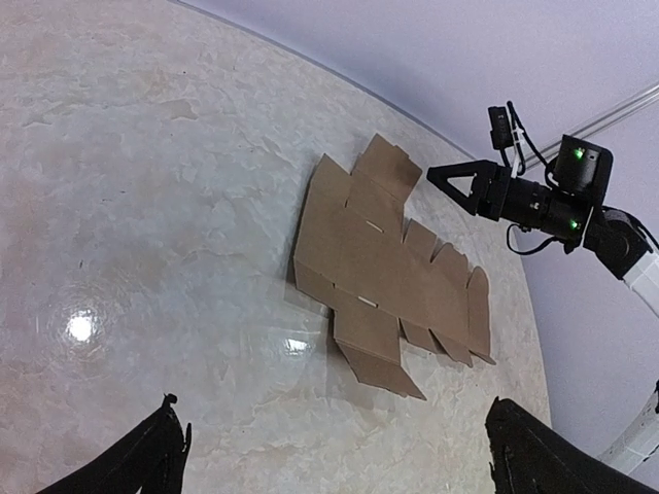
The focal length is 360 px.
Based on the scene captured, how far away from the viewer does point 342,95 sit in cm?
53.6

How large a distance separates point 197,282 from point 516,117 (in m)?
0.406

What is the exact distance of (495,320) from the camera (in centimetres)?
59.3

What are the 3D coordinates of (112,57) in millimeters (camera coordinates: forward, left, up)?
(299, 230, 201)

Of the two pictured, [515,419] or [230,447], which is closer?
[515,419]

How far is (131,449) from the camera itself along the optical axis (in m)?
0.067

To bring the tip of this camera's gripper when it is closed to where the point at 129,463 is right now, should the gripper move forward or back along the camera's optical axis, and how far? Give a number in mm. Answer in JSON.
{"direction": "back", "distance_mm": 30}

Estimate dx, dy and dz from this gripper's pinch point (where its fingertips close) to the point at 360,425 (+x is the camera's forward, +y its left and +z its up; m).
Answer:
(0.242, -0.029, -0.129)

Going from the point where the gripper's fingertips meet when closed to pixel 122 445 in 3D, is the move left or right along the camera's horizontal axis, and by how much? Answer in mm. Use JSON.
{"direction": "left", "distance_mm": 51}

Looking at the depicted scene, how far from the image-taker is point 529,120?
72.2 centimetres

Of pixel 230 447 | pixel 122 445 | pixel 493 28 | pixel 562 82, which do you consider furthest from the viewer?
pixel 562 82

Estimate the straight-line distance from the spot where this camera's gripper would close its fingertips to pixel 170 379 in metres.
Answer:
0.199

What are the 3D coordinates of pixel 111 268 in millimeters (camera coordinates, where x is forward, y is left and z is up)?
(245, 168, -16)

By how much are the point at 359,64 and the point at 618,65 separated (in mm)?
569

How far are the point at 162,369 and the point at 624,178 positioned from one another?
3.125ft

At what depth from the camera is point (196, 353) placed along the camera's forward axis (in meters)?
0.266

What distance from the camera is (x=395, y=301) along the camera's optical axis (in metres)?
0.436

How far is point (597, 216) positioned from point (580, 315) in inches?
19.21

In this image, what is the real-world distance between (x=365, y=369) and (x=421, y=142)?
1.476 feet

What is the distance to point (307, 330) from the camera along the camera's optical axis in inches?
13.41

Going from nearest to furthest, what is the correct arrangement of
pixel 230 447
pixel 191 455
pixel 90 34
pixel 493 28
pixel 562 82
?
pixel 191 455, pixel 230 447, pixel 90 34, pixel 493 28, pixel 562 82

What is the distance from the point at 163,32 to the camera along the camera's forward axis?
1.156 ft

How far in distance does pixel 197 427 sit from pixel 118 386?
0.221 ft

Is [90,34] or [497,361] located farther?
[497,361]

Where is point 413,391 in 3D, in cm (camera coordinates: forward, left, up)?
(38.8, -9.5, -16.5)

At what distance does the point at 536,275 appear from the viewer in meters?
0.812

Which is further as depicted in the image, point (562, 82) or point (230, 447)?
point (562, 82)
